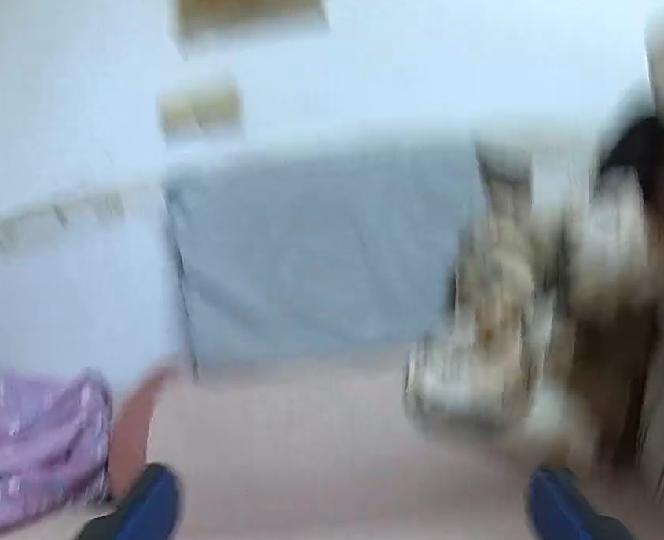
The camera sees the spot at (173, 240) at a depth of 858 millimeters.
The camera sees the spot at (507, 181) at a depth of 873 millimeters.
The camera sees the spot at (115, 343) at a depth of 953 millimeters.
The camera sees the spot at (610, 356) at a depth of 617 millimeters.
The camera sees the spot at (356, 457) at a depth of 660 millimeters.
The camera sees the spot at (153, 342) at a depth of 952 millimeters.
